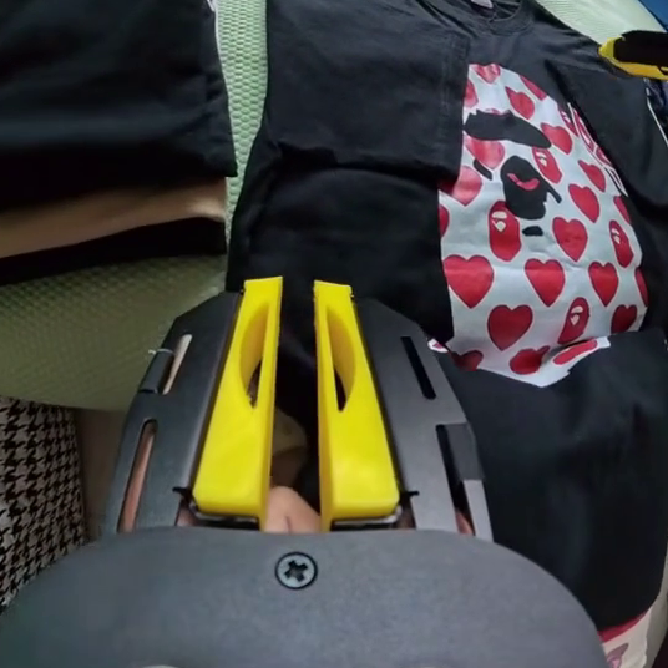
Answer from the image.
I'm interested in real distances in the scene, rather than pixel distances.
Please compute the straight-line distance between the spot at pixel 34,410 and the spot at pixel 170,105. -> Approximately 58.7 centimetres
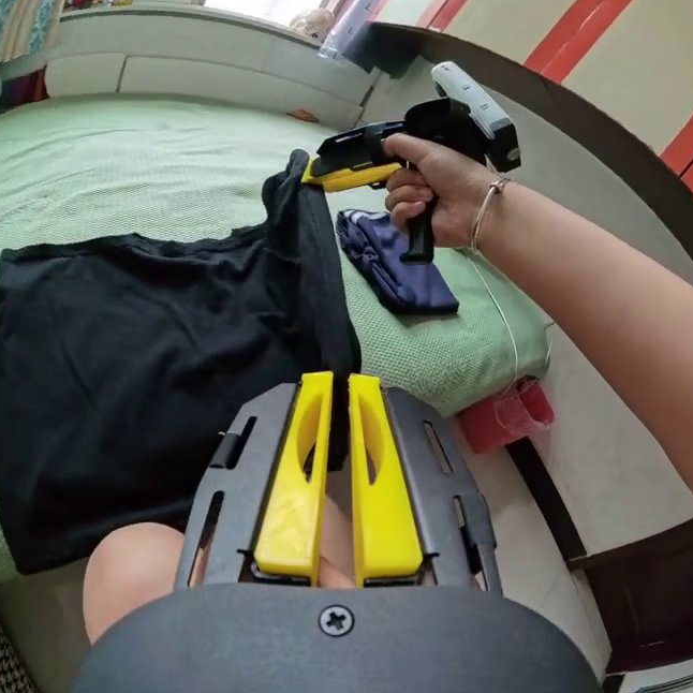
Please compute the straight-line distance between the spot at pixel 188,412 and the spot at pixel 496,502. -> Approximately 148.5 centimetres
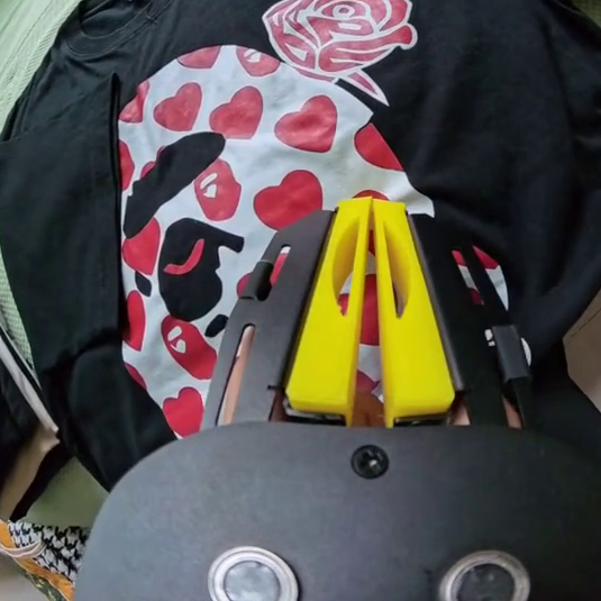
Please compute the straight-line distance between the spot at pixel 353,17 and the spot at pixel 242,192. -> Approximately 17.4 centimetres
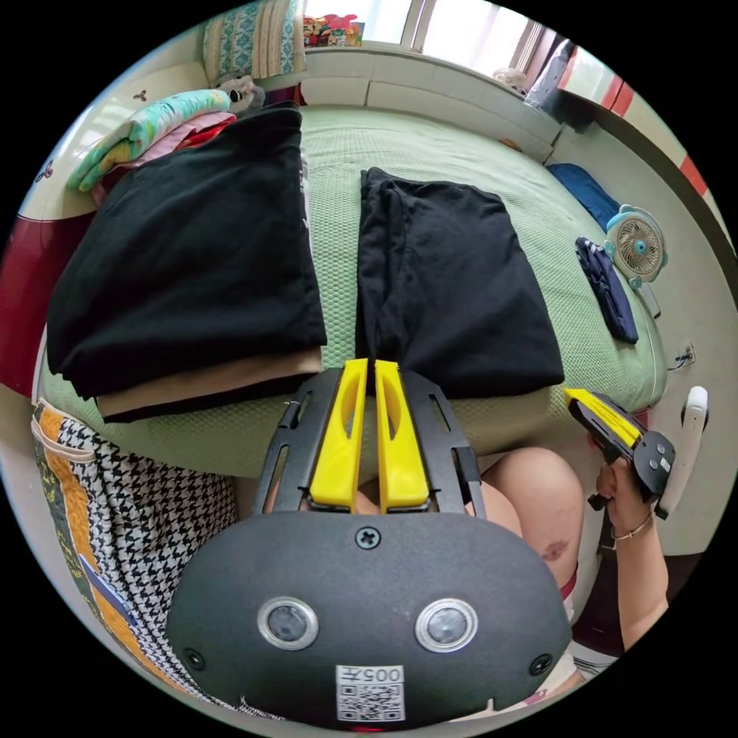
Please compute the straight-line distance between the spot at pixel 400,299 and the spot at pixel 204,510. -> Approximately 74.2 centimetres
